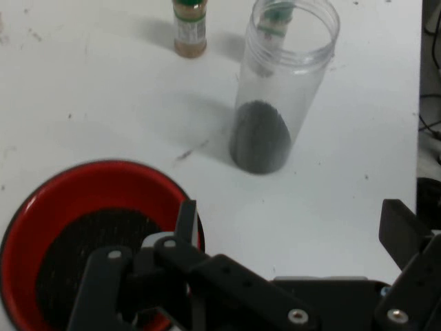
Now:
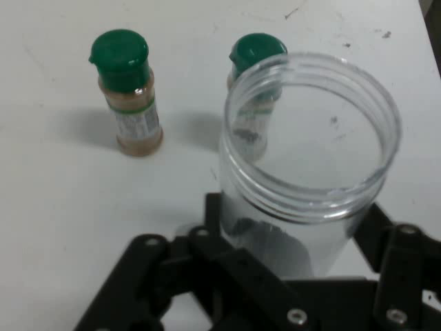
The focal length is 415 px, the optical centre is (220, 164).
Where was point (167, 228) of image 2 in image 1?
[200, 106]
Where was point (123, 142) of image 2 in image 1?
[178, 44]
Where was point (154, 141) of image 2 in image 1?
[200, 48]
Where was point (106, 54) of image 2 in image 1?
out of view
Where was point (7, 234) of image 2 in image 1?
[96, 91]
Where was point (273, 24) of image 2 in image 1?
out of view
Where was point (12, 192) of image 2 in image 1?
[101, 66]
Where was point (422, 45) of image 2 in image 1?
[414, 12]
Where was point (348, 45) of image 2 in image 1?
[356, 4]
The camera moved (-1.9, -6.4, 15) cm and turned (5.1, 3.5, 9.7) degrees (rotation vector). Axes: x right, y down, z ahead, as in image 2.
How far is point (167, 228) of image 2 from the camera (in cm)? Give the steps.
In image 1: (200, 106)
Lens distortion: small
Corrected for the turn = (200, 106) rotated by (-5.1, -3.5, -9.7) degrees = (168, 149)
Parallax in y = 149 - 228 = -79 px
Pixels from centre = 149 - 164 = -15 px
Depth = (focal length * move down - pixels from centre * move ahead) / parallax = (415 * (-6.4) - (-15) * 15) / (-79) = (-2656 - (-225)) / (-79) = -2431 / (-79) = 30.8 cm
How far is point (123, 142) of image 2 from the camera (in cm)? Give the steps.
In image 1: (178, 44)
Lens distortion: small
Corrected for the turn = (178, 44) rotated by (-5.1, -3.5, -9.7) degrees = (137, 93)
Parallax in y = 93 - 142 = -49 px
Pixels from centre = 93 - 164 = -71 px
Depth = (focal length * move down - pixels from centre * move ahead) / parallax = (415 * (-6.4) - (-71) * 15) / (-49) = (-2656 - (-1065)) / (-49) = -1591 / (-49) = 32.5 cm
